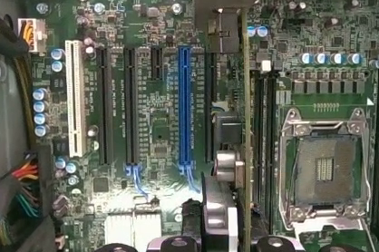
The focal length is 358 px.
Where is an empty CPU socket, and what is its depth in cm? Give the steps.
Pixel: (321, 168)
Endpoints: (323, 121), (323, 222)
Apparent size = 222 - 121 = 101 px
Real size ~ 8.3 cm
Distance = focal length * real size / apparent size = 358 * 8.3 / 101 = 29.4 cm
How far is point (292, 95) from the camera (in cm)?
28.7
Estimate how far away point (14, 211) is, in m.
0.23
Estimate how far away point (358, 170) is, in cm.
29.7
